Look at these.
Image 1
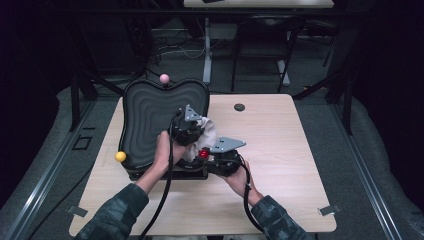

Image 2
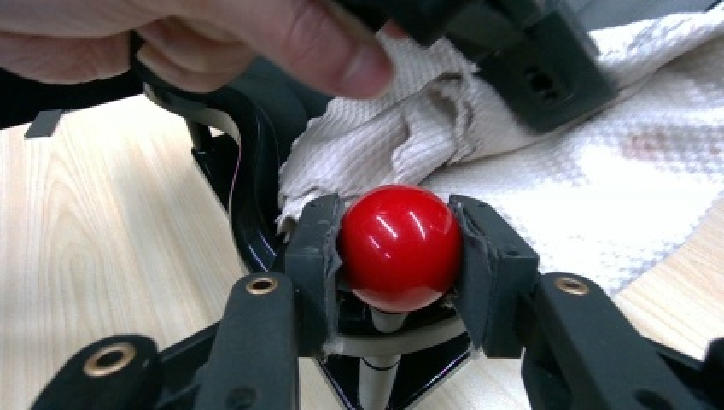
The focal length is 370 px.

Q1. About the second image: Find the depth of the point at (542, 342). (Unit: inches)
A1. 2.5 in

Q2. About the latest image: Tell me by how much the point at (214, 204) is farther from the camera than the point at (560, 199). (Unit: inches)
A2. 6.6 in

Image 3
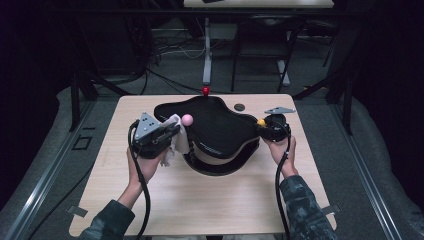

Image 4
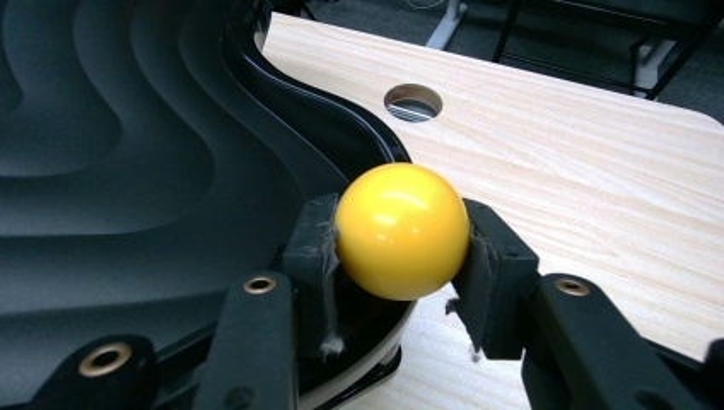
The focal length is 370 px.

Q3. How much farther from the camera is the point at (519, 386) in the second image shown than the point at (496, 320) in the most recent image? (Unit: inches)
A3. 4.9 in

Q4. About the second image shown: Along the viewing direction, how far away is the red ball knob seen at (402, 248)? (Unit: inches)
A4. 2.9 in

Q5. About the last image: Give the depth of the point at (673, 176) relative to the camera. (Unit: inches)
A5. 10.7 in

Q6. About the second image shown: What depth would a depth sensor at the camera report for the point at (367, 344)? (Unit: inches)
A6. 4.5 in

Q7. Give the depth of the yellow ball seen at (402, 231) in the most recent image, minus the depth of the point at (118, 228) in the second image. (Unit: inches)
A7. -7.6 in

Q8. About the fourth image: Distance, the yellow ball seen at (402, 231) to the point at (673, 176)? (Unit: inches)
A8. 11.6 in

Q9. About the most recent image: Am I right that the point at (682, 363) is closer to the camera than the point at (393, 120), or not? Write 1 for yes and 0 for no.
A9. 1

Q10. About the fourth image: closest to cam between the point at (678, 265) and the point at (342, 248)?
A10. the point at (342, 248)

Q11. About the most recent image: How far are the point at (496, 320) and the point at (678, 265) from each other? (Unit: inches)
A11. 9.1 in

